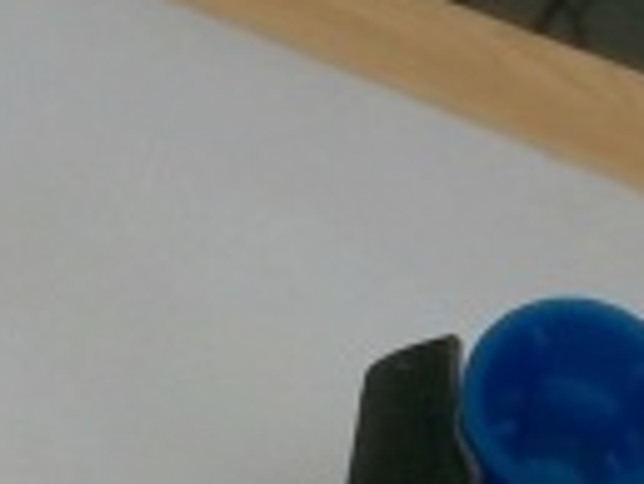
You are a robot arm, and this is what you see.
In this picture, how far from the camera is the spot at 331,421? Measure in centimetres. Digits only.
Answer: 32.6
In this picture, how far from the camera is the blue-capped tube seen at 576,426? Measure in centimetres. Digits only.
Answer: 8.7
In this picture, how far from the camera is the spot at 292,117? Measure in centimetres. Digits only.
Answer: 44.1
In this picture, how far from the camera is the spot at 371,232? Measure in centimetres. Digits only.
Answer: 38.9
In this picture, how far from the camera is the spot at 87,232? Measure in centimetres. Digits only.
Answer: 39.9
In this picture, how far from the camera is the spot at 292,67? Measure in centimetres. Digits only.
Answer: 46.6
